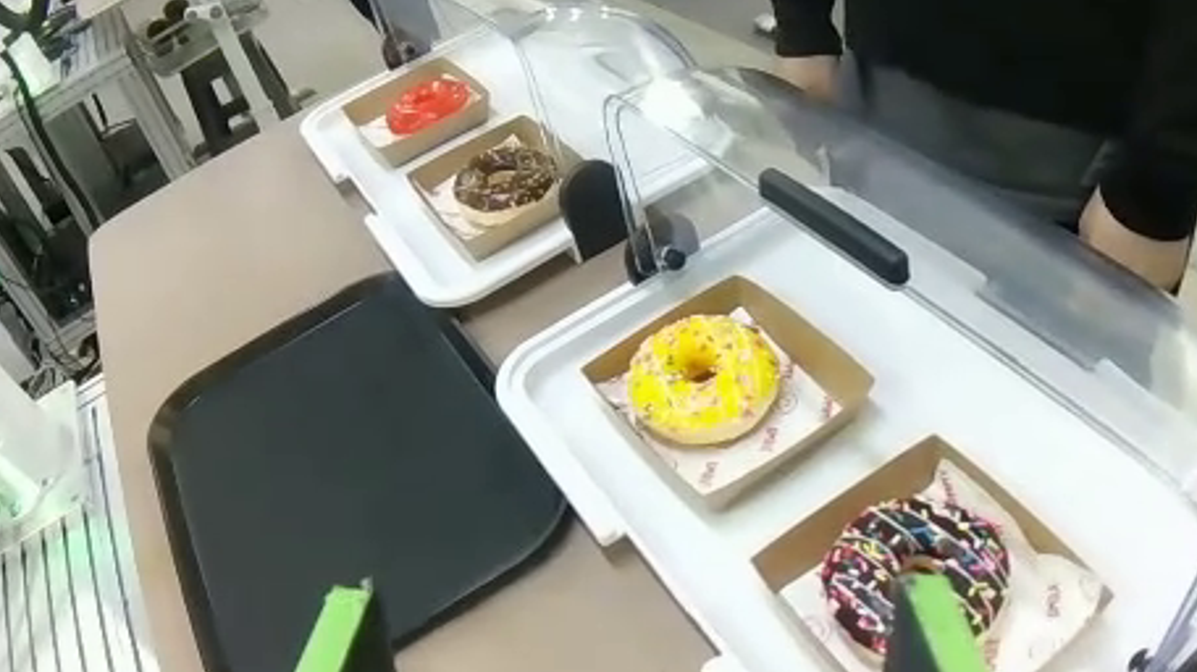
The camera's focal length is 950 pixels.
- position of the yellow donut wrt camera, x right, y down, z forward, units cm?
= (6.3, 4.2, 59.9)
